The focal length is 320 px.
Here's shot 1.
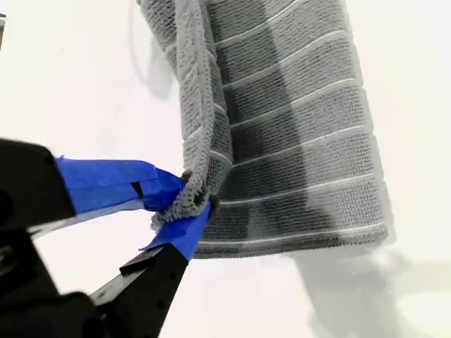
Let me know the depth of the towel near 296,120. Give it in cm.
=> 16.8 cm
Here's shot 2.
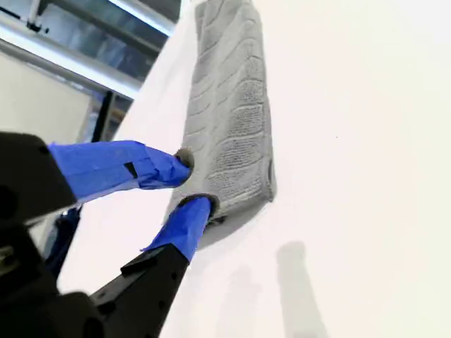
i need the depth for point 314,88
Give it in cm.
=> 19.5 cm
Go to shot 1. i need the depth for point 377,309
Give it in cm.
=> 16.3 cm
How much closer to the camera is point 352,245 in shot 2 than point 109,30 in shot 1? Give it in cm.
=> 8.2 cm
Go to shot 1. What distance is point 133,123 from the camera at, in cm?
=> 23.2 cm
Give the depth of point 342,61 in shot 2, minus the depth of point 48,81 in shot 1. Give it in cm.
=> -7.3 cm
